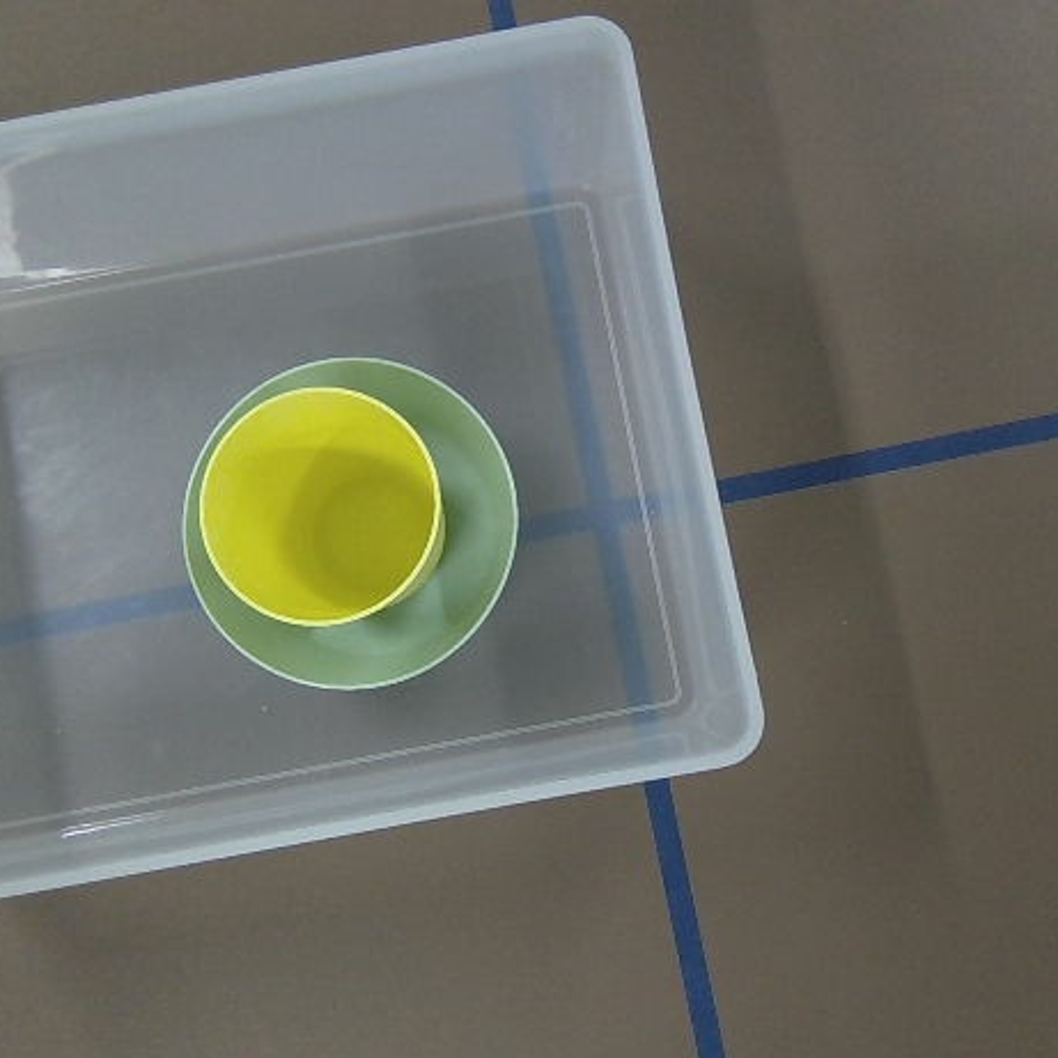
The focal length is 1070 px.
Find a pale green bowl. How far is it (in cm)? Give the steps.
Position in the image: (372, 652)
Opposite edges: (351, 359), (351, 689)
Size in the image = 689 − 359 = 330 px
Actual size ≈ 11.9 cm
Distance from the camera = focal length × actual size / size in the image = 1070 × 11.9 / 330 = 38.6 cm
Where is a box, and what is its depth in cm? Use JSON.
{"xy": [81, 276], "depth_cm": 43.0}
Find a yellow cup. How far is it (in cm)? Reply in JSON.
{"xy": [322, 492], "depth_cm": 41.1}
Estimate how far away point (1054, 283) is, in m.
0.430
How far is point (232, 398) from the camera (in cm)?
42.9
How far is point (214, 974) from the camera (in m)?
0.404
